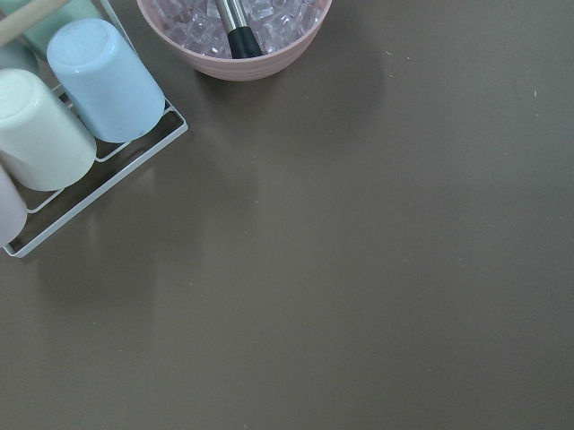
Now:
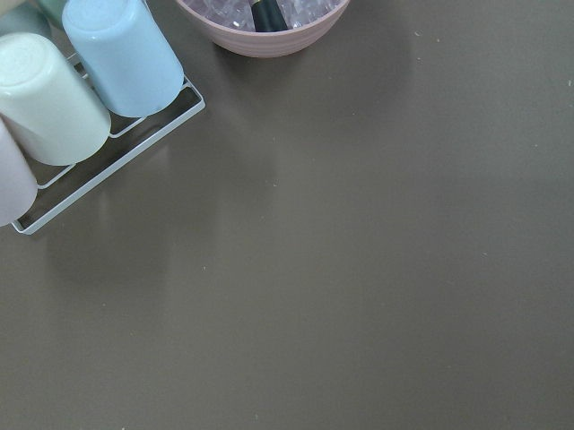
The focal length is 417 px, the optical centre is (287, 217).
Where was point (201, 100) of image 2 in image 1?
[184, 123]
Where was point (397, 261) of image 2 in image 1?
[377, 269]
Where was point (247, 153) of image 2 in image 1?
[230, 172]
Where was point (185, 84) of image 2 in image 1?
[167, 109]
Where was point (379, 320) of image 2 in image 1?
[361, 327]
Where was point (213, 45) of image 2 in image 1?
[194, 70]
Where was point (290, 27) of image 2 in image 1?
[265, 52]
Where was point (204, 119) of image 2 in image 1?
[187, 140]
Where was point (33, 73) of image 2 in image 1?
[20, 106]
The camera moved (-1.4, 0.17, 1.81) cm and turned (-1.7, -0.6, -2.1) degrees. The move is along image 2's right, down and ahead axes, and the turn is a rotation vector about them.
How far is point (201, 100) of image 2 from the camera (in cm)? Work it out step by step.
Match in image 1: (184, 123)
Lens distortion: small
Corrected for the turn = (184, 123) rotated by (1.7, 0.6, 2.1) degrees = (192, 106)
Parallax in x = 192 - 201 = -9 px, too small to triangulate
Depth ~ 44.0 cm
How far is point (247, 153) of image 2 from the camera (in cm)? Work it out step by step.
Match in image 1: (230, 172)
Lens distortion: small
Corrected for the turn = (230, 172) rotated by (1.7, 0.6, 2.1) degrees = (236, 158)
Parallax in x = 236 - 247 = -11 px
Pixels from centre = 236 - 287 = -51 px
Depth = (focal length * move right - pixels from centre * move ahead) / parallax = (417 * (-1.4) - (-51) * 1.81) / (-11) = (-583.8 - (-92.31)) / (-11) = -491.49 / (-11) = 44.7 cm
